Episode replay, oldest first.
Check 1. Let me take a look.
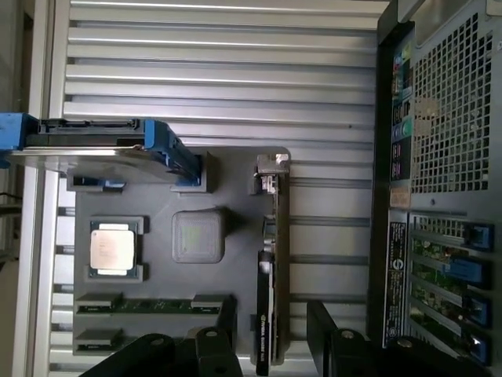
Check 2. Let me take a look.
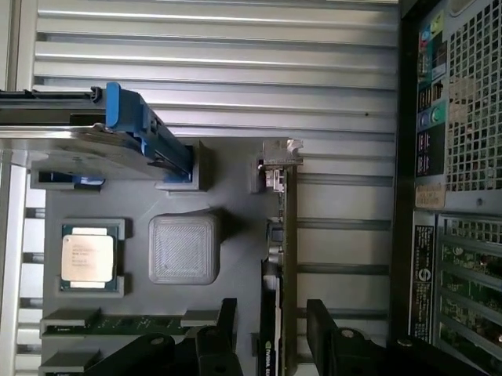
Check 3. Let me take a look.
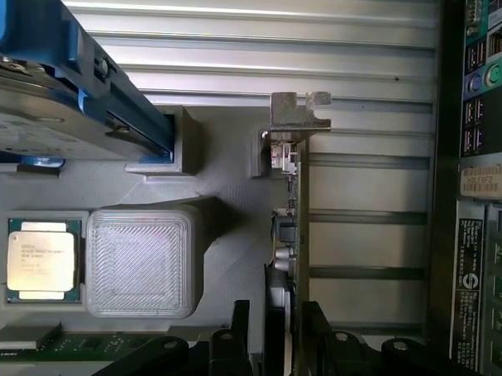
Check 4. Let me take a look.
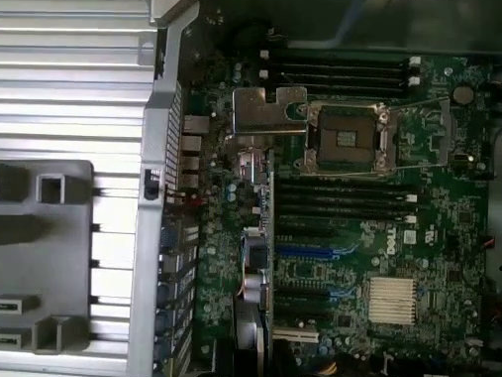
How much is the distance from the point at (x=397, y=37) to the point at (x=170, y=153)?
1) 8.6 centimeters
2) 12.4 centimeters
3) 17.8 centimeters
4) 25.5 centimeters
4
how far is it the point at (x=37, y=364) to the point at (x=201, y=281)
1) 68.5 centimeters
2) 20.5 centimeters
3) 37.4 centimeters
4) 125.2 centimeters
2
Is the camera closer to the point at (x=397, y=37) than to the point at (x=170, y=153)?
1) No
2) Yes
1
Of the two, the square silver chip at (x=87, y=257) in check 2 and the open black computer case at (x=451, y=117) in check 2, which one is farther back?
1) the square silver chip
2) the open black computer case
1
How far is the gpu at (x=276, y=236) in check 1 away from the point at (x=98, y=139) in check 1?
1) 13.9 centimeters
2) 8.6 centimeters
1
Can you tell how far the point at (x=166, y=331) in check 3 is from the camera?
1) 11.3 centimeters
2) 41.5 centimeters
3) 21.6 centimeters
3
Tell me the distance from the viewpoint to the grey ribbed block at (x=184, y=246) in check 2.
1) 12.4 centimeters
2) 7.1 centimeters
1
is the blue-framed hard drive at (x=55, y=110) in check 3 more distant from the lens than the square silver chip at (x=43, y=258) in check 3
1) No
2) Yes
1
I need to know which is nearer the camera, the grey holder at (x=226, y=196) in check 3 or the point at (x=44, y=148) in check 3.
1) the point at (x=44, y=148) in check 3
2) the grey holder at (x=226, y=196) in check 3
1
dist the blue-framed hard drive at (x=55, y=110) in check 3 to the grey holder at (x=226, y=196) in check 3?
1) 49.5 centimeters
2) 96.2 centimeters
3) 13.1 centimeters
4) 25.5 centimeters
3
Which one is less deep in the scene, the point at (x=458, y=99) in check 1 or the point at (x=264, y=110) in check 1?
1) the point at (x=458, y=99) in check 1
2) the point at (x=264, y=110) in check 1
1
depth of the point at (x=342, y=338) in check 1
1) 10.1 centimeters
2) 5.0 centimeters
1
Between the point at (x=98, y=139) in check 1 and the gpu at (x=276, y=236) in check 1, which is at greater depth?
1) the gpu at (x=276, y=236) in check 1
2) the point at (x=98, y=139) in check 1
1
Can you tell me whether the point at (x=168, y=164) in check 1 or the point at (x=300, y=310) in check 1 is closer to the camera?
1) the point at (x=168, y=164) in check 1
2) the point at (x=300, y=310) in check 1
1
